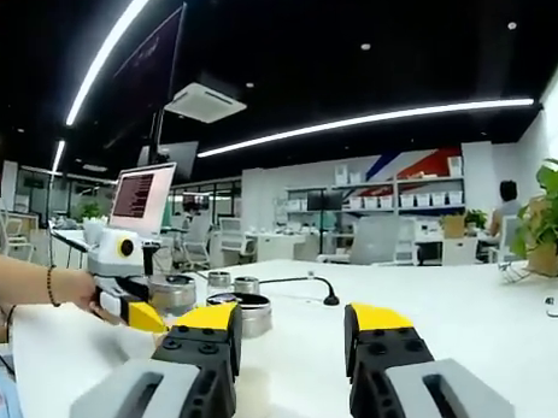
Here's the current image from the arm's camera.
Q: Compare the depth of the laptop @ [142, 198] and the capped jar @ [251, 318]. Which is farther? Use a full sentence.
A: Of the laptop @ [142, 198] and the capped jar @ [251, 318], the one farther from the camera is the laptop.
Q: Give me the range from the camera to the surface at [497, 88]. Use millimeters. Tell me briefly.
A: The surface at [497, 88] sits 2331 millimeters from the camera.
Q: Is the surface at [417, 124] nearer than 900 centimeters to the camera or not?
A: yep
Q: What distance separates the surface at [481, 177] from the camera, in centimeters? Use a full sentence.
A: The camera is separated from the surface at [481, 177] by 375.4 centimeters.
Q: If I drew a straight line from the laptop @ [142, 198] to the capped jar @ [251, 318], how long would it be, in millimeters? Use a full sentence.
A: The distance of the laptop @ [142, 198] from the capped jar @ [251, 318] is about 738 millimeters.
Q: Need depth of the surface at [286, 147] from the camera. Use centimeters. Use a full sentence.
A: In this image, the depth of the surface at [286, 147] is roughly 540.3 centimeters.
